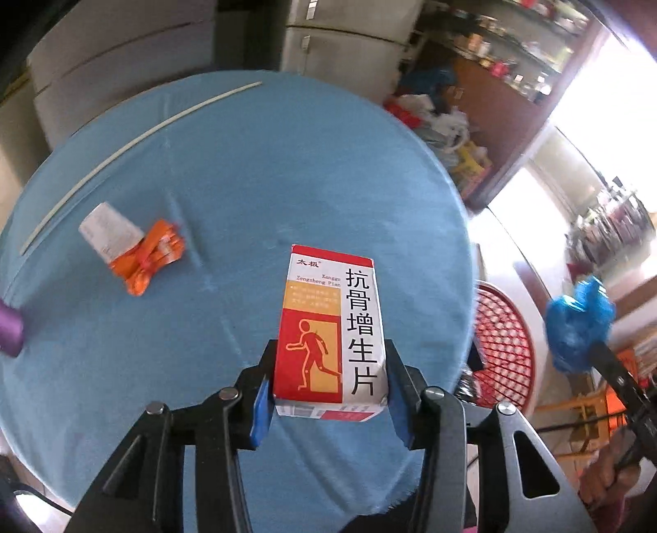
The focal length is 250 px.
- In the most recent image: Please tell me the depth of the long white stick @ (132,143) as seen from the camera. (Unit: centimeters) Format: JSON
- {"answer_cm": 26.9}
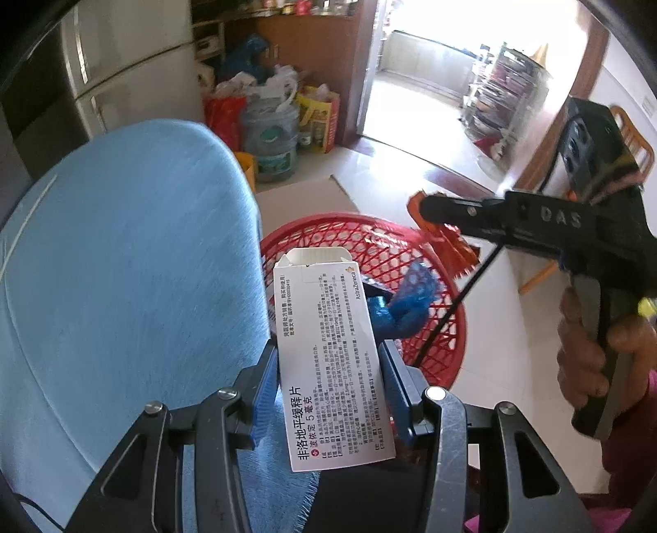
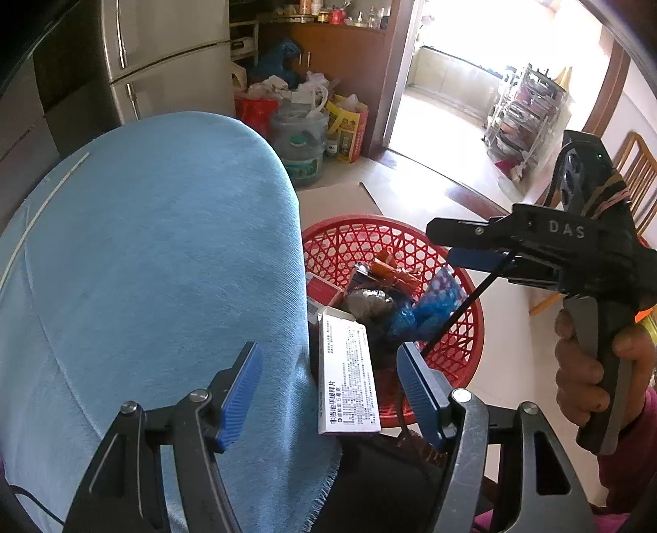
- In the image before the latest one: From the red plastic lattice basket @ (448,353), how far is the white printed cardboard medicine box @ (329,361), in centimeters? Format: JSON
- {"answer_cm": 18.3}
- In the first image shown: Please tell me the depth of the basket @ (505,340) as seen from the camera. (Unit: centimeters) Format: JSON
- {"answer_cm": 35.2}
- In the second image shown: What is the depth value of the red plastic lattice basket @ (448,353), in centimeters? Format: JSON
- {"answer_cm": 23.5}
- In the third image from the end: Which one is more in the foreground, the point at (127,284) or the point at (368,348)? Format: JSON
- {"answer": "point at (368,348)"}
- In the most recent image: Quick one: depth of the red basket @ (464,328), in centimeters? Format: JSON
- {"answer_cm": 27.0}
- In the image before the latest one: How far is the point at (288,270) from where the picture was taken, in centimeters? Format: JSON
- {"answer_cm": 13.0}
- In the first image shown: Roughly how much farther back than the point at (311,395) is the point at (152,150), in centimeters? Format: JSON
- {"answer_cm": 18.4}
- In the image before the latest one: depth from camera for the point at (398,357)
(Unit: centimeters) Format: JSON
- {"answer_cm": 10.2}
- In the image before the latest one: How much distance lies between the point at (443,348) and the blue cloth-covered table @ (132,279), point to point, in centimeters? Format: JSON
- {"answer_cm": 32.2}
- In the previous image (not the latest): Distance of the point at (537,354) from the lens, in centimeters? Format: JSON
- {"answer_cm": 78.9}
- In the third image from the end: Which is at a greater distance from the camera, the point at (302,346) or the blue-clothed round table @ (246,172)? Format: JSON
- {"answer": "blue-clothed round table @ (246,172)"}
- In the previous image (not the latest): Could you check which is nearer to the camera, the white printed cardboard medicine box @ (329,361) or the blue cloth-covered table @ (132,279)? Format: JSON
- {"answer": "white printed cardboard medicine box"}
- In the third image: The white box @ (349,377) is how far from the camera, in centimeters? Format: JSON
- {"answer_cm": 18.8}
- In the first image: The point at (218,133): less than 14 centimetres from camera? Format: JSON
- {"answer": false}
